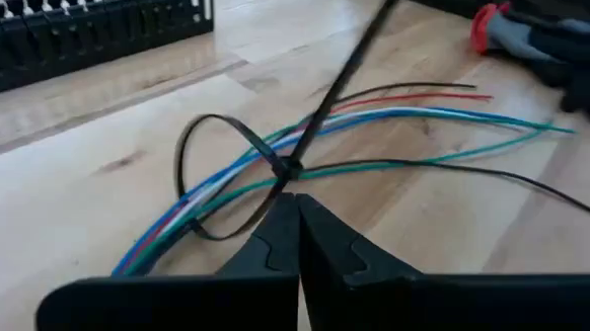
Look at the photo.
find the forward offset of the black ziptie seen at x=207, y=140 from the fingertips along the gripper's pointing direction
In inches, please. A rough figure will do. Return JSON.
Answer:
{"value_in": 4}
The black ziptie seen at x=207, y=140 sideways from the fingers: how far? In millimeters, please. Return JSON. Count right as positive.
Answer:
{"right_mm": -50}
